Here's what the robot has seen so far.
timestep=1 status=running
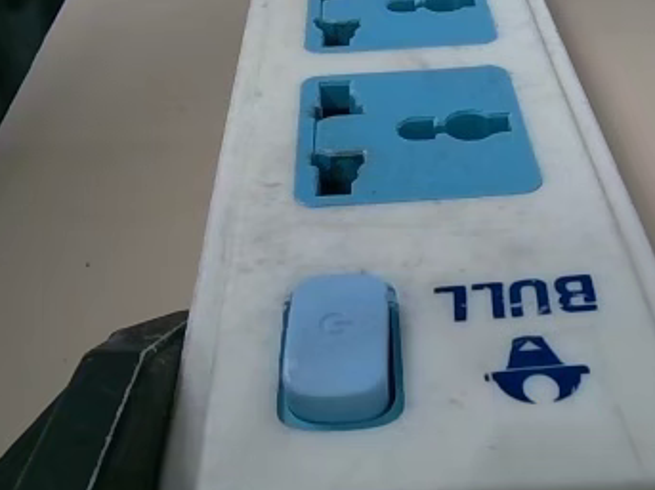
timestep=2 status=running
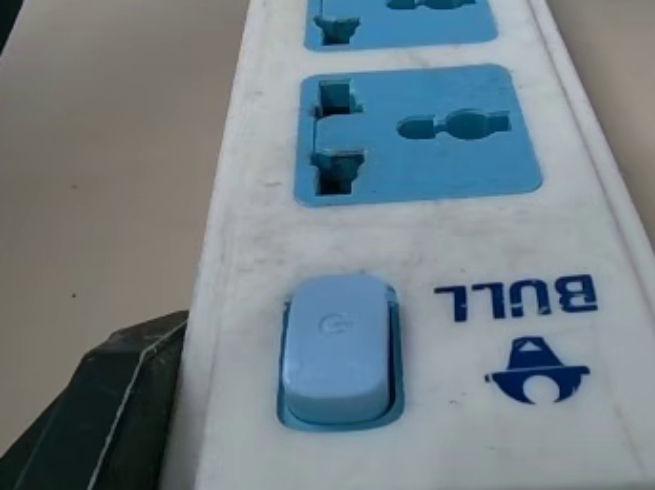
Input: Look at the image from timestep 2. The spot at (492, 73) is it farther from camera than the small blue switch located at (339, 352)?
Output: yes
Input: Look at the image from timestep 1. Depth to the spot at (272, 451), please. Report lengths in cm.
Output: 6.8
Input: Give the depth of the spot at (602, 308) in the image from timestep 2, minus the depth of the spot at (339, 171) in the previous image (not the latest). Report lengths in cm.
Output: -2.6
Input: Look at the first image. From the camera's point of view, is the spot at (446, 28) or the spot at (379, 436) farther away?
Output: spot at (446, 28)
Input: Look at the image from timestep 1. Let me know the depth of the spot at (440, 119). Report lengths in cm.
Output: 10.5
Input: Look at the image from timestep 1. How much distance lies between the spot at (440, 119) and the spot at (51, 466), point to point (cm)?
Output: 6.8
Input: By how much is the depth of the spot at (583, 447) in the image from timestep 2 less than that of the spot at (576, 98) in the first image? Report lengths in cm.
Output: 4.1
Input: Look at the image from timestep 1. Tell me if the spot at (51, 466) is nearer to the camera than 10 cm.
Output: yes
